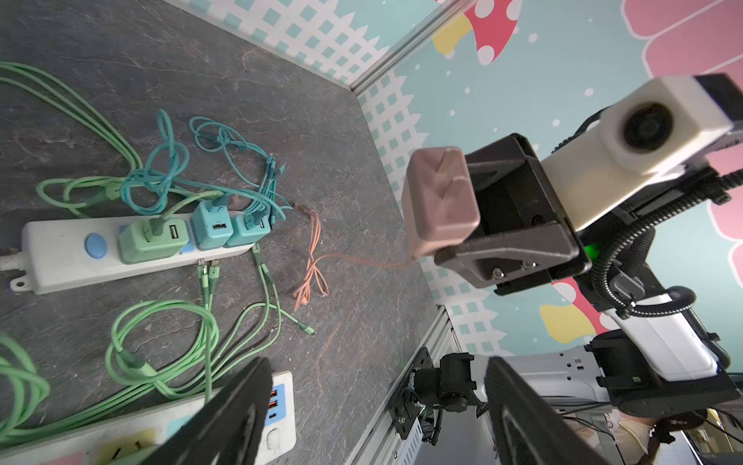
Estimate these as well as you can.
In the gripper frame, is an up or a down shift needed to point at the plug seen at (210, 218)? You'd move down.
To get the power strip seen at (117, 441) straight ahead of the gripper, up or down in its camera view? Down, in the image.
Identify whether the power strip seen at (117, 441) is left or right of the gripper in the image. Left, no doubt.
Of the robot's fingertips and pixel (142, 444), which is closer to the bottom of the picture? Pixel (142, 444) is closer to the bottom edge than the robot's fingertips.
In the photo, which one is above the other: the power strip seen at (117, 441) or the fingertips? In the photo, the fingertips are above the power strip seen at (117, 441).
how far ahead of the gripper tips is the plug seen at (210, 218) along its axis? About 18.4 centimeters along the axis.
